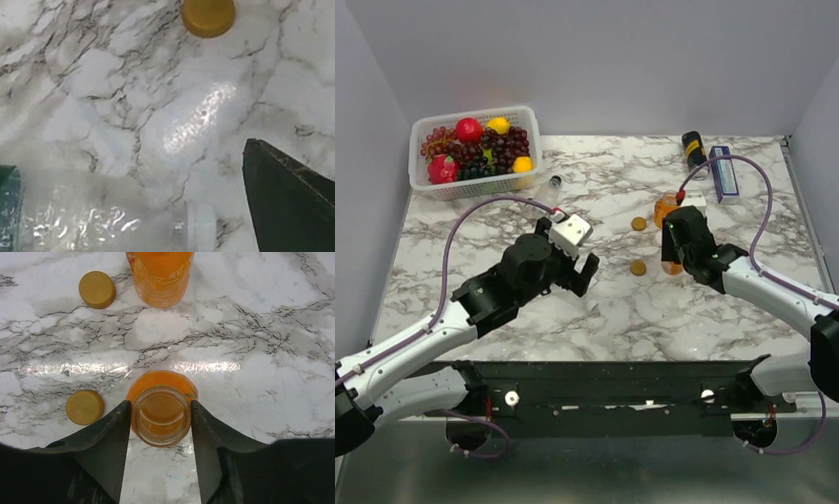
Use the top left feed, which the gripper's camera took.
Is distance camera to point <97, 133> smaller than 23 inches? Return a boolean.
True

what is distance between point <304, 60> and point <97, 133>
Reply in plain English.
Roughly 6.4 inches in a straight line.

What's the camera depth reading for point <41, 125>? Reply in plain English.
Its depth is about 14.0 inches.

the depth at point <304, 60>? Reply in plain English.
It's 14.8 inches away.

What's the 3D distance point <330, 46> to point <101, 115>? Reply in plain English.
roughly 7.1 inches

